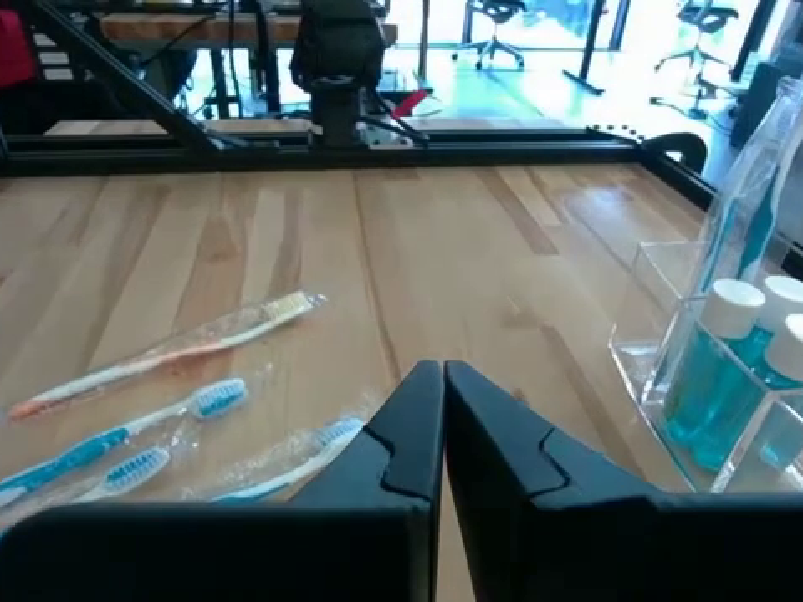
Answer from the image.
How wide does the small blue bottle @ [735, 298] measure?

0.027 m

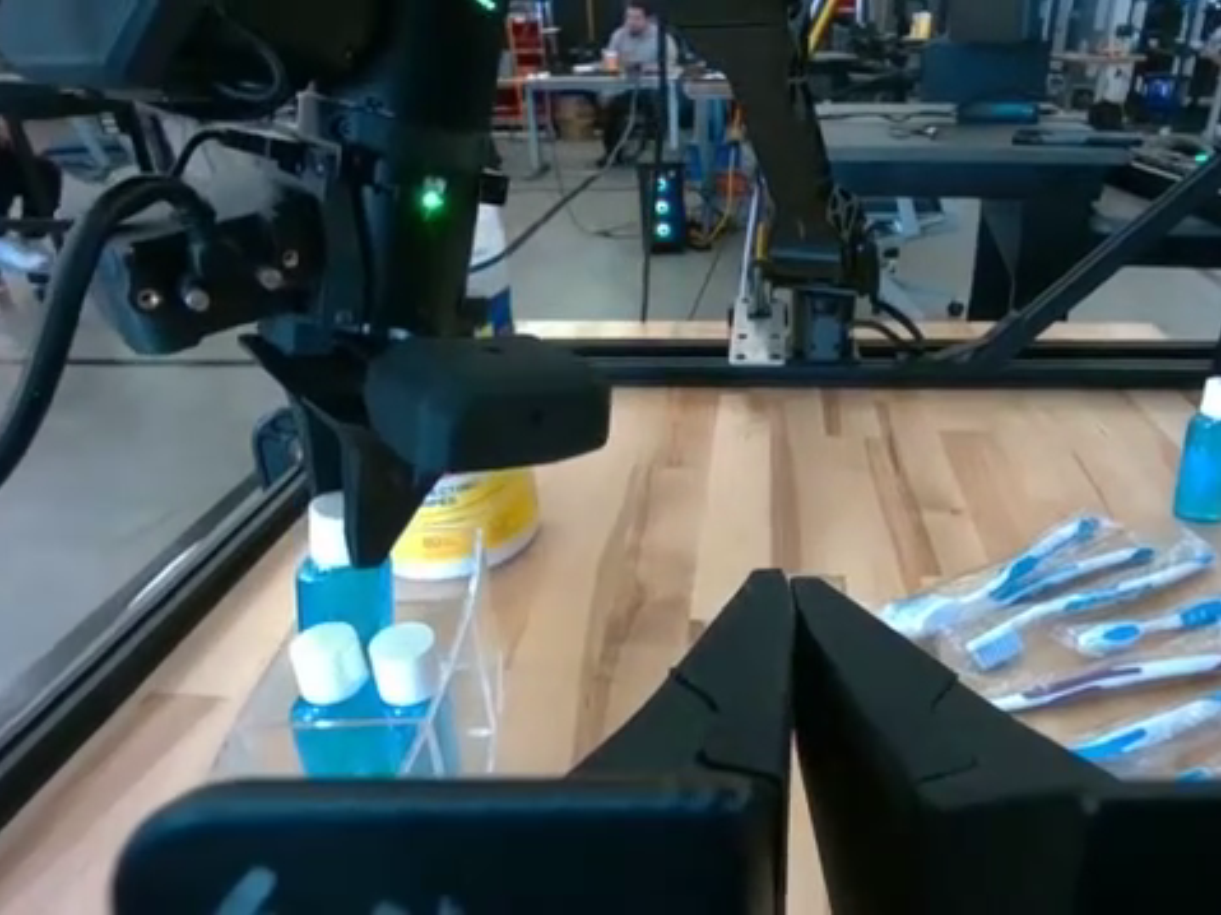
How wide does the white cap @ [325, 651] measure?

0.024 m

